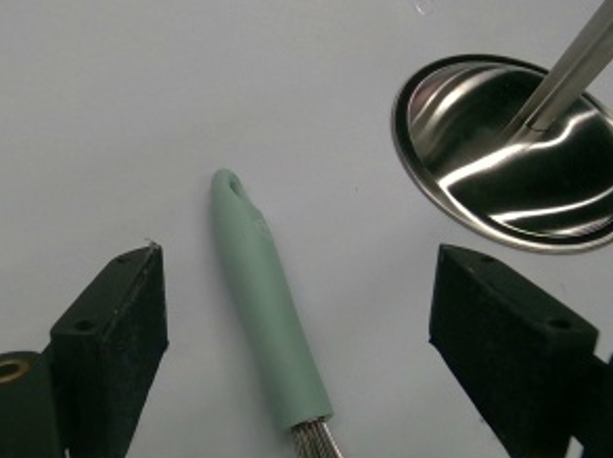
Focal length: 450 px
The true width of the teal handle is 22 millimeters.
